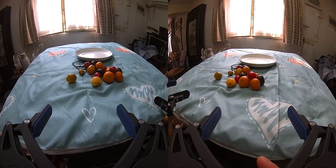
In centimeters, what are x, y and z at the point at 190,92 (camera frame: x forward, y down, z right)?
(27.5, 3.8, -27.4)

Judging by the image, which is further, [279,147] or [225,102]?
[225,102]

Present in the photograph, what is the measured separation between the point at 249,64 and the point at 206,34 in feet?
5.368

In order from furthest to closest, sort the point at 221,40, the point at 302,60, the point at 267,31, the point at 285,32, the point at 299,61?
the point at 221,40, the point at 267,31, the point at 285,32, the point at 302,60, the point at 299,61

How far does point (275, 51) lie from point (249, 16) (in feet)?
2.810

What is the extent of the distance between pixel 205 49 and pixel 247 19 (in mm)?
1125

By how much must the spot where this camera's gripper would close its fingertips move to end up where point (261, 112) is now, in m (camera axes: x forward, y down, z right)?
(0.069, 0.039, 0.018)

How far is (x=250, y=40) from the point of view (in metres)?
1.238

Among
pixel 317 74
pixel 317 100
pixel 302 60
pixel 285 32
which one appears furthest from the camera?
pixel 285 32

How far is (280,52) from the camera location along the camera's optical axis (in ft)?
2.612

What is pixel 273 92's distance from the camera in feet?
0.894

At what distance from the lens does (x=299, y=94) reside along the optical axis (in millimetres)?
256

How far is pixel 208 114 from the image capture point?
185 mm

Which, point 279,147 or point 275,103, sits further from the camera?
point 275,103

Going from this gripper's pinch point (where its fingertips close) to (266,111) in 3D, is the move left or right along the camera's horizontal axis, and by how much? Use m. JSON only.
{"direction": "right", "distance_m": 0.033}

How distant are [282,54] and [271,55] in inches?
6.37

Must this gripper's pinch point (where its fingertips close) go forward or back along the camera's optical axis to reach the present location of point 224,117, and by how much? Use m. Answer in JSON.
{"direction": "forward", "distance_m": 0.056}

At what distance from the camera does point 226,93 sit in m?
0.276

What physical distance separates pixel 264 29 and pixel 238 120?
1375mm

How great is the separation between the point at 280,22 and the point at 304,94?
51.63 inches

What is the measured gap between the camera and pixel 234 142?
0.133 meters

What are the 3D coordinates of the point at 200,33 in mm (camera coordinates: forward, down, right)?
(1156, -1062, -1109)

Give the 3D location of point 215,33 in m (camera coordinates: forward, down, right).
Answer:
(1.065, -0.867, -0.633)

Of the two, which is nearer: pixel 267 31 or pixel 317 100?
pixel 317 100

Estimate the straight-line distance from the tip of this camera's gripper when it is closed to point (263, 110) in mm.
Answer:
88

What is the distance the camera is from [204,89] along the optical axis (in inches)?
11.51

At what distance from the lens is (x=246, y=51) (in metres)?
0.769
